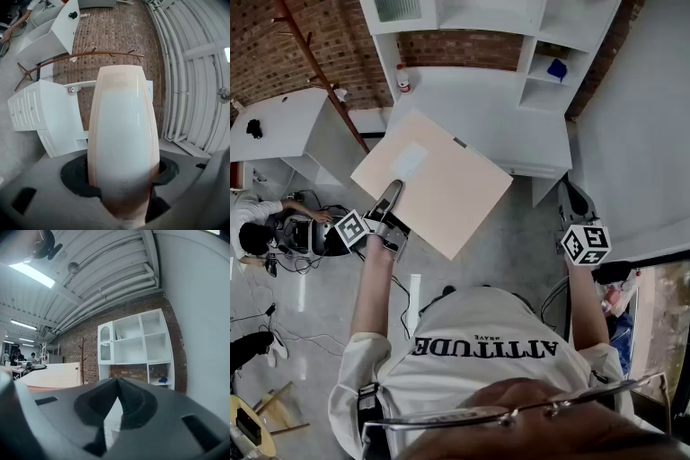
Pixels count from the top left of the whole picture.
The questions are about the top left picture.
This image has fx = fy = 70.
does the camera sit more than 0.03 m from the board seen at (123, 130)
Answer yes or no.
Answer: Yes
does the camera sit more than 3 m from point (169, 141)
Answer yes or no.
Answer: No
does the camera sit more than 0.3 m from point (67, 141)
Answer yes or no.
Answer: Yes
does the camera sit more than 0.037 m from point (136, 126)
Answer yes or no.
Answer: Yes
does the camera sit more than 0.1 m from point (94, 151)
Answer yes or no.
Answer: No
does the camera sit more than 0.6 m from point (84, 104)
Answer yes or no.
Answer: Yes
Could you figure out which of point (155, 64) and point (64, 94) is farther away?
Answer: I think point (155, 64).
